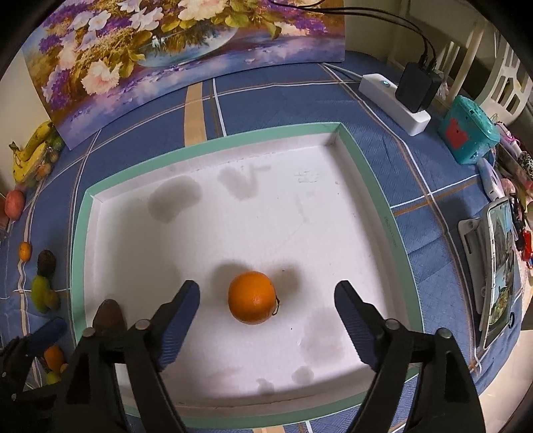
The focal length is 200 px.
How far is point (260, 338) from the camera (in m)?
0.133
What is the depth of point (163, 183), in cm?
18.6
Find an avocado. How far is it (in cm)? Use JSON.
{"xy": [108, 315], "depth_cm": 12.2}
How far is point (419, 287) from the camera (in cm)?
13.7
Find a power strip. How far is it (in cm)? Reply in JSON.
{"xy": [393, 100], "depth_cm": 19.3}
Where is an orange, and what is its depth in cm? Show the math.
Position in the image: (252, 296)
Opposite edges: (228, 306), (275, 290)
Size in the image = √((275 - 228)² + (306 - 290)²) = 50 px
Physical size ≈ 3.1 cm
Distance = focal length × physical size / size in the image = 200 × 3.1 / 50 = 12.4 cm
